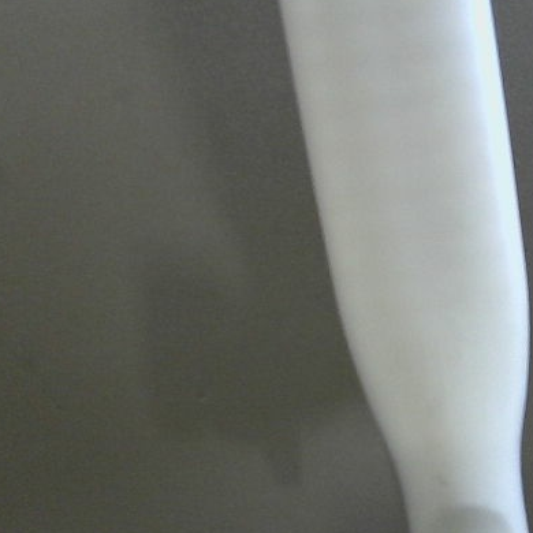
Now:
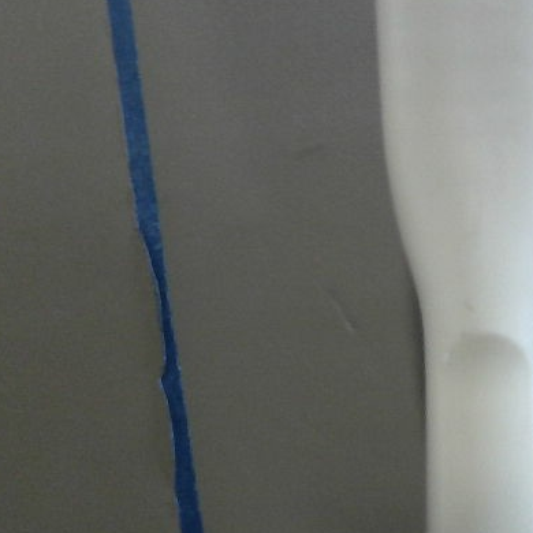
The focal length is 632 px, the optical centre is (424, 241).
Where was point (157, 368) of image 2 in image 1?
out of view
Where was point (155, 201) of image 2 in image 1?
out of view
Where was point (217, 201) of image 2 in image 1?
out of view
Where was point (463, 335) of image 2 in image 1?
moved
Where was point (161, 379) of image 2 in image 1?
out of view
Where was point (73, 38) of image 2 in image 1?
out of view
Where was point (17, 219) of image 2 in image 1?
out of view
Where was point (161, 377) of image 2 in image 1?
out of view
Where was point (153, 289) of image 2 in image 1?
out of view
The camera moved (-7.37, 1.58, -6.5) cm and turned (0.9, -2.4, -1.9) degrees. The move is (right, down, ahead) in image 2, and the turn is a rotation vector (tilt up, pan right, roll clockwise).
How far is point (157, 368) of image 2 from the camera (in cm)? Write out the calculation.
In image 1: out of view, so can't triangulate
Depth ≈ 26.8 cm
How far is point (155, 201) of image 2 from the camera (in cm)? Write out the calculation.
In image 1: out of view, so can't triangulate
Depth ≈ 26.1 cm
